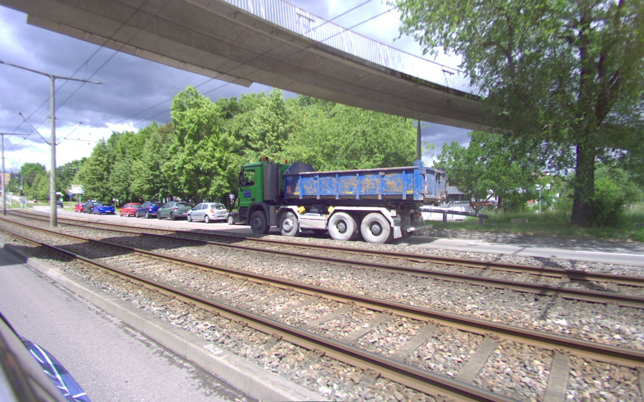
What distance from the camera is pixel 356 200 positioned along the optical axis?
40.0 feet

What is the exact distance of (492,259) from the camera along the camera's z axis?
6.97 m

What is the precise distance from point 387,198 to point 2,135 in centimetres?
5335

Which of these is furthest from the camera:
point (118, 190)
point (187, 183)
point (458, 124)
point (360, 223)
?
point (118, 190)

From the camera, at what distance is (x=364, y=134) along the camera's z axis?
24.4 meters

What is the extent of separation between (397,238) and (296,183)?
14.8ft

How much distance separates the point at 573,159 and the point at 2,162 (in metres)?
58.1

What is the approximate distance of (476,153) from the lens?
4597 cm

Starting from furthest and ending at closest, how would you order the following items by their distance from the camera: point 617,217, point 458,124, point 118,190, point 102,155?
point 102,155 > point 118,190 > point 458,124 > point 617,217

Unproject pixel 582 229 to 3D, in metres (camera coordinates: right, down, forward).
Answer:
(10.76, 1.17, 13.59)

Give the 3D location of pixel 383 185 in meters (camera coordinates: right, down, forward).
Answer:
(2.19, -0.45, 10.91)

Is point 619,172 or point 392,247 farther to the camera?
point 619,172

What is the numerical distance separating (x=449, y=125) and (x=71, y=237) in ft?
72.0

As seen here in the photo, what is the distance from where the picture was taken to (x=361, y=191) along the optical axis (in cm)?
1143

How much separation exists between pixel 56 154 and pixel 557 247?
93.5ft

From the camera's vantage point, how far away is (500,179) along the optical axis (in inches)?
615

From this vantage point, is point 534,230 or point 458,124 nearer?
point 534,230

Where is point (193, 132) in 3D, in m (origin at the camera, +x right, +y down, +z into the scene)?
(-11.18, -5.90, 30.26)

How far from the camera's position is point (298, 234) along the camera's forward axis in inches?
510

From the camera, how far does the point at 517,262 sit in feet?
22.0

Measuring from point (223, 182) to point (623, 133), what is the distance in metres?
26.7

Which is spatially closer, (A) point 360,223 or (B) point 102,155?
(A) point 360,223

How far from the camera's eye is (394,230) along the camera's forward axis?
10880mm
